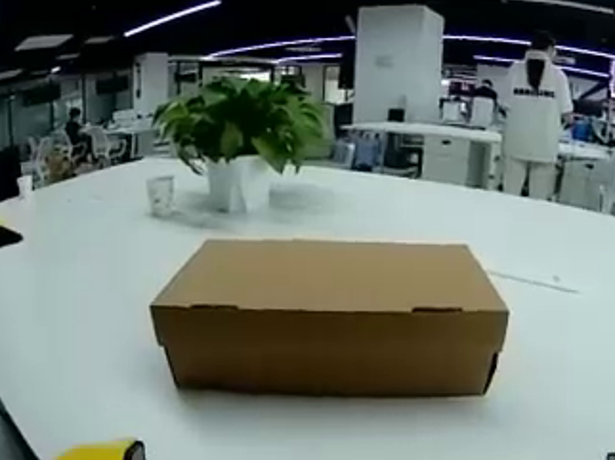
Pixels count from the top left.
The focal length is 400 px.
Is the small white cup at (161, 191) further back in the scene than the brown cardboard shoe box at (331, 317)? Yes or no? Yes
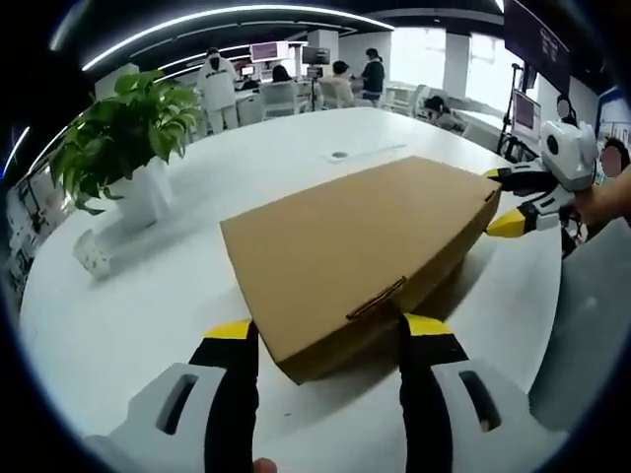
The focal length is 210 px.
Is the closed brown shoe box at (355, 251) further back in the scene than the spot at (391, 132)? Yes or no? No
